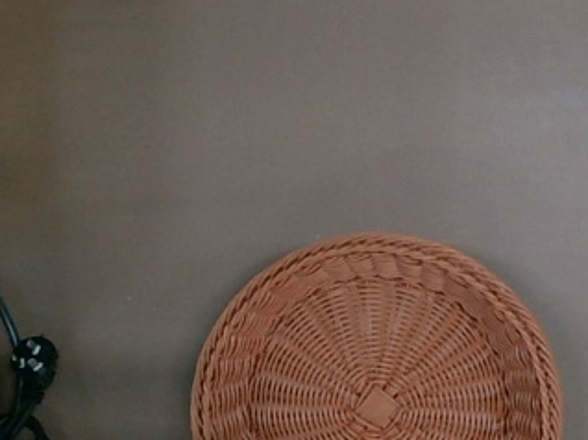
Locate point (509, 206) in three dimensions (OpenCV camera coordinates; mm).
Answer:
(180, -12, 587)

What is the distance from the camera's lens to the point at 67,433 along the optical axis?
64.9cm

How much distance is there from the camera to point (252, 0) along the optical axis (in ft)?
2.05

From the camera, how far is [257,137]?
0.62 meters

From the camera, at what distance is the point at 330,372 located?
1.973ft

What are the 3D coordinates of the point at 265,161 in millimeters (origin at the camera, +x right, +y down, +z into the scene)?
(-22, -47, 621)

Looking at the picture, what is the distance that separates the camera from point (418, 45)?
60.1 cm

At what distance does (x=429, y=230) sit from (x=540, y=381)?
156mm

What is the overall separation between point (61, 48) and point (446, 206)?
1.137ft

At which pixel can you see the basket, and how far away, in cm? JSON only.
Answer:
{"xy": [378, 411], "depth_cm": 59.4}

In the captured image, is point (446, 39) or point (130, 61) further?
point (130, 61)

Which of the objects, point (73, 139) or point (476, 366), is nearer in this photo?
point (476, 366)

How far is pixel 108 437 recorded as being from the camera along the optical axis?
64.3 centimetres

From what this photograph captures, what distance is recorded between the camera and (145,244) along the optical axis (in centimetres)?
63.8

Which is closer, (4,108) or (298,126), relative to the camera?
(298,126)

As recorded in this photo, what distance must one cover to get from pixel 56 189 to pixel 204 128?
13.8 cm

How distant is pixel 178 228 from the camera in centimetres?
63.3

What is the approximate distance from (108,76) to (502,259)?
36.4 cm
